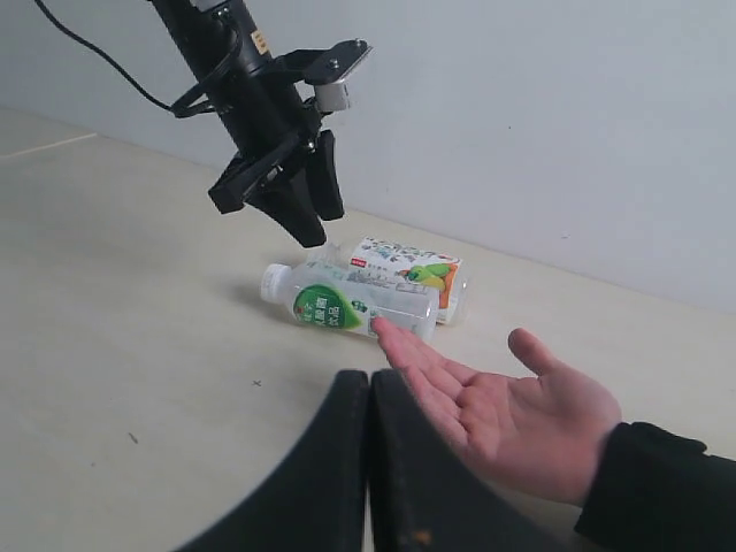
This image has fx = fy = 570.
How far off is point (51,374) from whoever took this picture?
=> around 48.8 cm
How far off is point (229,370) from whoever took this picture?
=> around 50.8 cm
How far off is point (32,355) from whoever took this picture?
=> around 50.7 cm
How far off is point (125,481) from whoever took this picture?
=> around 40.0 cm
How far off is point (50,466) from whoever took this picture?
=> around 40.6 cm
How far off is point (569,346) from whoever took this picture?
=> around 57.9 cm
